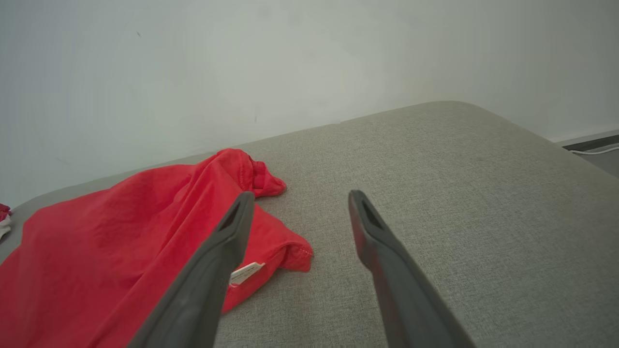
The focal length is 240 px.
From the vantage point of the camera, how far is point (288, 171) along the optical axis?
326 mm

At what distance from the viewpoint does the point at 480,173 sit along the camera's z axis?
0.835 ft

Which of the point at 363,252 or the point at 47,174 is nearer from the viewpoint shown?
the point at 363,252

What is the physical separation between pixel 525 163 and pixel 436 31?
0.401m

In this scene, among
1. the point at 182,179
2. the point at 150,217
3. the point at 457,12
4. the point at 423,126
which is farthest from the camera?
the point at 457,12

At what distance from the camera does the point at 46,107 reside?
0.542 m

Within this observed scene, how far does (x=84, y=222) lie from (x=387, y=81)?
1.961 ft

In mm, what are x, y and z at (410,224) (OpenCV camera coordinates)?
(93, 48, 218)

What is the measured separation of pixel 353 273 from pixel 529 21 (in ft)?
2.294

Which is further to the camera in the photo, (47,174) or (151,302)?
(47,174)

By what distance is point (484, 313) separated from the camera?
150 millimetres

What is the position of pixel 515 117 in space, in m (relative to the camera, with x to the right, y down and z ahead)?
(0.558, -0.150, 0.627)

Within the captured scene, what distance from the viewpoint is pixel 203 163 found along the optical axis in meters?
0.283

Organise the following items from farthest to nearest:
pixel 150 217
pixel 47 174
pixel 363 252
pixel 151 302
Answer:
pixel 47 174 > pixel 150 217 > pixel 151 302 > pixel 363 252

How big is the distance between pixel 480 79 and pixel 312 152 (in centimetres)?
50.9

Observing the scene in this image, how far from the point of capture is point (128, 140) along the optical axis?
59.8 centimetres

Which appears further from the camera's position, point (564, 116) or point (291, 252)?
point (564, 116)

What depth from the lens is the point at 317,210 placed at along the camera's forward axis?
25.4 centimetres

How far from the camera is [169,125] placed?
0.587 meters

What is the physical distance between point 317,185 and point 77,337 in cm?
26.3

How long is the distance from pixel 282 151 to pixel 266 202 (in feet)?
0.403

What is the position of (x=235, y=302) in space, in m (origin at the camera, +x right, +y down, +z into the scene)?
(-0.059, 0.103, 0.186)

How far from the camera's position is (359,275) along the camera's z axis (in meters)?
0.193
